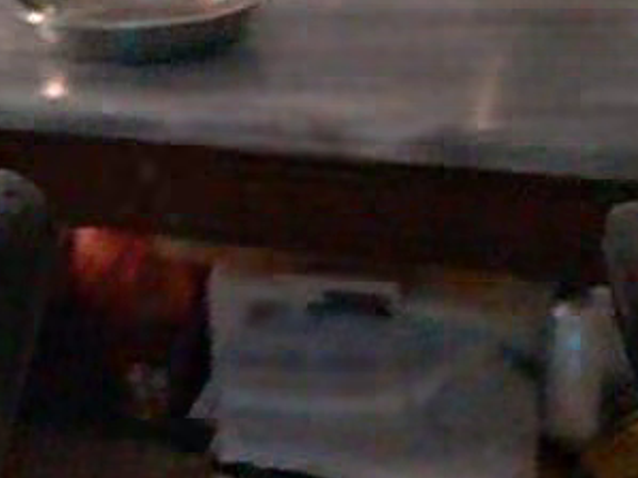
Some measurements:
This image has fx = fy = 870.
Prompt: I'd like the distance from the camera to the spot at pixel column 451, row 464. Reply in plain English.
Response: Along the camera's viewing axis, the spot at pixel column 451, row 464 is 85 cm out.

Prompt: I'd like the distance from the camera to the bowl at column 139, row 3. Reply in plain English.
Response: Along the camera's viewing axis, the bowl at column 139, row 3 is 53 cm out.

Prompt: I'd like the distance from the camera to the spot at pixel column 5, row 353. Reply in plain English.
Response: Along the camera's viewing axis, the spot at pixel column 5, row 353 is 8 cm out.

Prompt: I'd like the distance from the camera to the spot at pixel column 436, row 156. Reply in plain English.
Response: Along the camera's viewing axis, the spot at pixel column 436, row 156 is 40 cm out.

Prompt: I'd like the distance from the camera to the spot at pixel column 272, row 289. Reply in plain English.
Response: Along the camera's viewing axis, the spot at pixel column 272, row 289 is 101 cm out.

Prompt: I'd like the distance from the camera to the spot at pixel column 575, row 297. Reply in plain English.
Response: Along the camera's viewing axis, the spot at pixel column 575, row 297 is 101 cm out.

